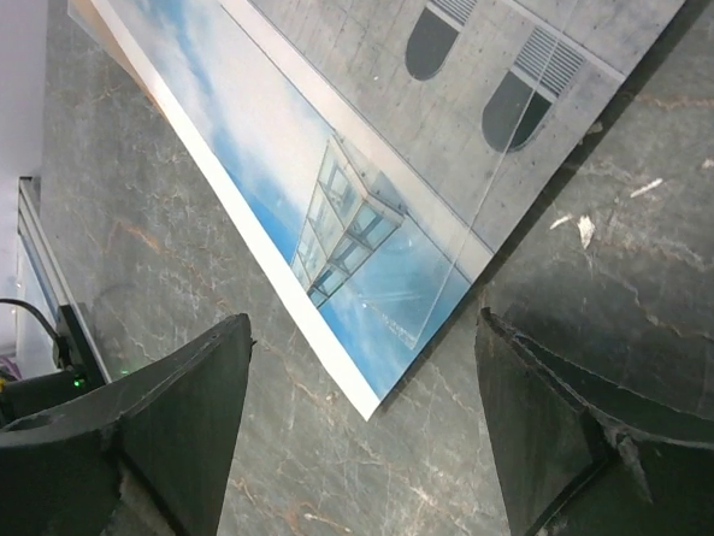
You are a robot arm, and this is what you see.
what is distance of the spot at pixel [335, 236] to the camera Around 19.5 centimetres
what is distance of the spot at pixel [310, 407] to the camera Around 22.8 centimetres
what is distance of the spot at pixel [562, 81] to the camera Around 12.5 centimetres
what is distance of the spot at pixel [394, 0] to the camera Around 16.1 centimetres
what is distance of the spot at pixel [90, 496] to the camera Around 6.3 centimetres
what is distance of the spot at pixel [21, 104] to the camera Around 56.8 centimetres
